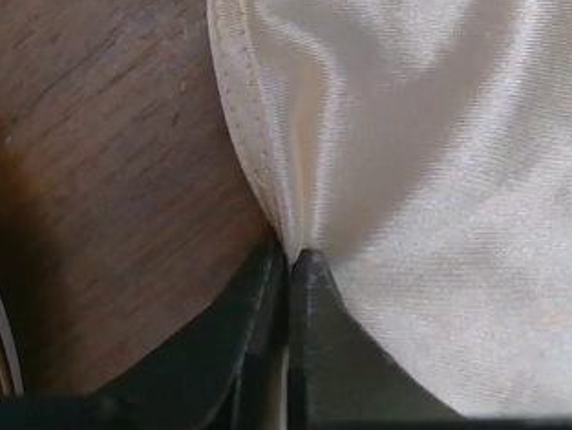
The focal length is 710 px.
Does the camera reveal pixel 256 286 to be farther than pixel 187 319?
No

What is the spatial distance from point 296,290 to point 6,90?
0.071 meters

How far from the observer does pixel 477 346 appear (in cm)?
15.4

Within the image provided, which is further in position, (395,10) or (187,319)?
(187,319)

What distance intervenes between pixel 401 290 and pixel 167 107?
0.061 metres

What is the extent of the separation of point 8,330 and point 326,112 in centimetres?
7.7

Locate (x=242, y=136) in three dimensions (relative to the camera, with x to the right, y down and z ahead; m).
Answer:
(-0.009, -0.016, 0.140)

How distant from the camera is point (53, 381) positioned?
0.558 ft

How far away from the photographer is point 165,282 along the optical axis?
6.22 inches

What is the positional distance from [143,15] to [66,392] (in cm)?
8.9

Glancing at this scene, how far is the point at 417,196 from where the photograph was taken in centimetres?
14.2

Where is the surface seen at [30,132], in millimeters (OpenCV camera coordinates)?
(-52, -17, 146)

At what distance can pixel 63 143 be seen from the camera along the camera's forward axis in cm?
14.7

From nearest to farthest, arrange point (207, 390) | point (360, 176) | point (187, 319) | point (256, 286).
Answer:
point (207, 390), point (256, 286), point (360, 176), point (187, 319)

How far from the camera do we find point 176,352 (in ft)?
0.303

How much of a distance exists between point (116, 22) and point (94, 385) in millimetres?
83

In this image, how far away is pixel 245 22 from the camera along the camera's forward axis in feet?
0.433

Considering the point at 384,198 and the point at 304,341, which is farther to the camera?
the point at 384,198

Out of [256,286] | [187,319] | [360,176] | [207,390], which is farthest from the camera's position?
[187,319]

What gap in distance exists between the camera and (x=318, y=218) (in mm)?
143

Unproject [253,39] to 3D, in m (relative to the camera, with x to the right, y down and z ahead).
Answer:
(-0.006, -0.033, 0.133)

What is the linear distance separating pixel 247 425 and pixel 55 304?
0.079 metres

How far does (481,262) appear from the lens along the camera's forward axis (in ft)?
0.483
